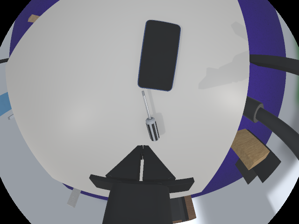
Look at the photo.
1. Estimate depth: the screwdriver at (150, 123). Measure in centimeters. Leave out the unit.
23.3
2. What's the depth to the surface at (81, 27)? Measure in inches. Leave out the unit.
5.9
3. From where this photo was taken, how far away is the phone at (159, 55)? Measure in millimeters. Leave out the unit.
187
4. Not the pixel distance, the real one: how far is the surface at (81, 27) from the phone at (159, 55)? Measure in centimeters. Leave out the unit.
21.9
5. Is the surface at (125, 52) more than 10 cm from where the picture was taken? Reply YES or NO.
YES
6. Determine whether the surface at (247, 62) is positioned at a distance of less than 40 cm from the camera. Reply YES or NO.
YES
